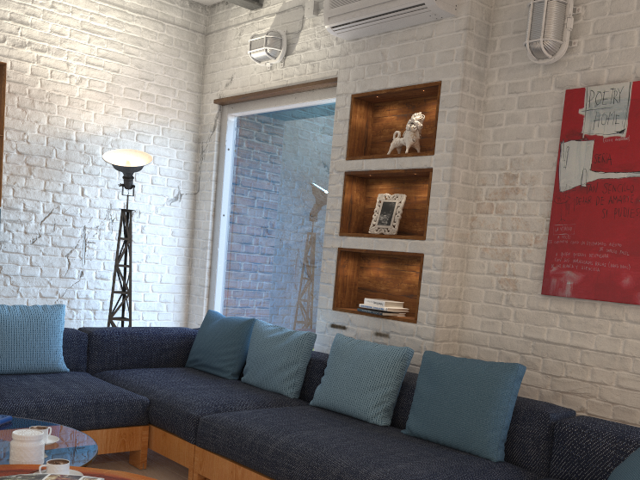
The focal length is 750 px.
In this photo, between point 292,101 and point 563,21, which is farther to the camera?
point 292,101

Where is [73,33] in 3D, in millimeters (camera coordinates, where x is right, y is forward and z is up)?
(-1680, 5452, 1385)

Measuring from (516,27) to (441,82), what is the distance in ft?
1.44

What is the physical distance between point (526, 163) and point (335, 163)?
4.03 ft

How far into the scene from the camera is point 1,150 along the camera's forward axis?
15.6ft

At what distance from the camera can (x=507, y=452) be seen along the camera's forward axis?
3068 millimetres

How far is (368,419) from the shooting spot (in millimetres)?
3479

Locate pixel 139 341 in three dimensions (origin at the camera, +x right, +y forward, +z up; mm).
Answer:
(-1124, 4677, -636)

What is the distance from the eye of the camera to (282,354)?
4137mm

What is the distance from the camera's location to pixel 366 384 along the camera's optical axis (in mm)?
3555

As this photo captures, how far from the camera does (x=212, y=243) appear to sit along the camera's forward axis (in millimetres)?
5918

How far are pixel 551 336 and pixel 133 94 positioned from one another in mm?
3646

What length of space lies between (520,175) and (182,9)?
3317mm

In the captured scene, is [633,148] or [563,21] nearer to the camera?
[633,148]

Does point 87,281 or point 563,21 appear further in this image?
point 87,281

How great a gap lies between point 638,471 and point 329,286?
7.90 ft

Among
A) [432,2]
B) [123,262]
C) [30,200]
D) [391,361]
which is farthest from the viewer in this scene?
[123,262]

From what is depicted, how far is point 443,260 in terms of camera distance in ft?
12.6

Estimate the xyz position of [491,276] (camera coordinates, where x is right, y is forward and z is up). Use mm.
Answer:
(876, 3814, -186)

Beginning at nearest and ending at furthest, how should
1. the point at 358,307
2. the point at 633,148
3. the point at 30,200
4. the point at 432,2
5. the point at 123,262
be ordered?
the point at 633,148 < the point at 432,2 < the point at 358,307 < the point at 30,200 < the point at 123,262

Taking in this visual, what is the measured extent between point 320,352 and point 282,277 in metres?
1.12

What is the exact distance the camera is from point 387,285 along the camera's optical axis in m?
4.37

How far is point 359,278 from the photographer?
4.56 meters
